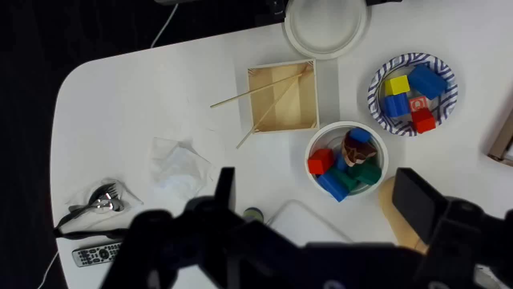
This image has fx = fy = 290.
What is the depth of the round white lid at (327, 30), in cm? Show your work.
Actual size ≈ 15.0 cm
Edge pixels: (284, 30), (364, 30)
Size in the image = 364 - 284 = 80 px
Depth = focal length * actual size / size in the image = 290 * 15.0 / 80 = 54.4 cm
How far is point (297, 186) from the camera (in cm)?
65.6
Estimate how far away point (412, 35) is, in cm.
54.5
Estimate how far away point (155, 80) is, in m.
0.668
